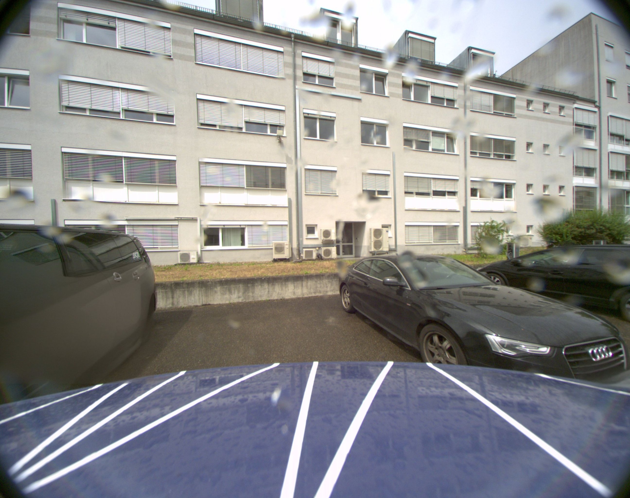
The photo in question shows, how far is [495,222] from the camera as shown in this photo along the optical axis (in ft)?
42.6

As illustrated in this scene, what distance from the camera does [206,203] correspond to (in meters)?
10.9

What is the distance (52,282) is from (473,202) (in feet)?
62.7

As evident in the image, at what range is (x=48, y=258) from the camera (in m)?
2.45

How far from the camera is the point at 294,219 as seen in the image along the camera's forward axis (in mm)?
11893

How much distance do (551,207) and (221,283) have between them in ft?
77.5

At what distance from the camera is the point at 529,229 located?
54.7 ft

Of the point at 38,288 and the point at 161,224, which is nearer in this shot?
the point at 38,288

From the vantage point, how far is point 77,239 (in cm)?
958

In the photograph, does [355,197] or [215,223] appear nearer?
[215,223]

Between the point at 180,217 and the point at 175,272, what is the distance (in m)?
3.08

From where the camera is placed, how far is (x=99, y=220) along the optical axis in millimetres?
9661

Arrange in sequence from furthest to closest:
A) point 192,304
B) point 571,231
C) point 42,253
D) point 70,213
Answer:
point 571,231
point 70,213
point 192,304
point 42,253

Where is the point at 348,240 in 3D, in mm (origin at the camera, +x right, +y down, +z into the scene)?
(2315, -765, 15689)

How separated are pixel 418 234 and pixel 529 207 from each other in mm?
9791

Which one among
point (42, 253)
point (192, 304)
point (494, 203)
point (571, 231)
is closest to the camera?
point (42, 253)

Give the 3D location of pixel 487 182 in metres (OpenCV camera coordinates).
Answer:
(11.90, -4.75, 15.39)

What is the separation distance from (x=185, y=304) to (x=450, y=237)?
62.8 ft

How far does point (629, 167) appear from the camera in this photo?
19.4m

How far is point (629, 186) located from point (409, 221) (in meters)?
22.8

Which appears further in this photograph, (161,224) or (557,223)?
(557,223)

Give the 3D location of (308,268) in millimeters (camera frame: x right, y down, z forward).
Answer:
(-329, 732, 9399)

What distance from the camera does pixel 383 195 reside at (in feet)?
49.4
